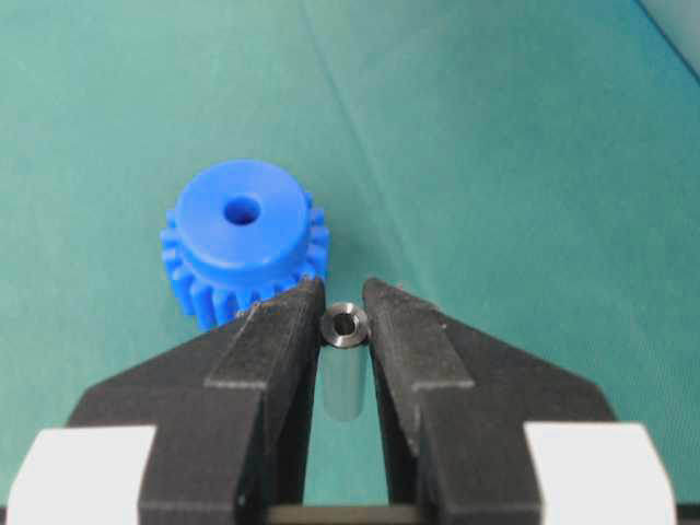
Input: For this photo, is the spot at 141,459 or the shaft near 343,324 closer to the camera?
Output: spot at 141,459
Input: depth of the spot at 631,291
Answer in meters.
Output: 0.306
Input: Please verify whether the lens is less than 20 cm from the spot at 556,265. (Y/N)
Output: N
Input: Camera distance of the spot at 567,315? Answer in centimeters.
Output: 29.8
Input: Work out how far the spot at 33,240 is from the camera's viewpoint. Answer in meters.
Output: 0.302
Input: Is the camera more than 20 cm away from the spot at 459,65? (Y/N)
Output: Y
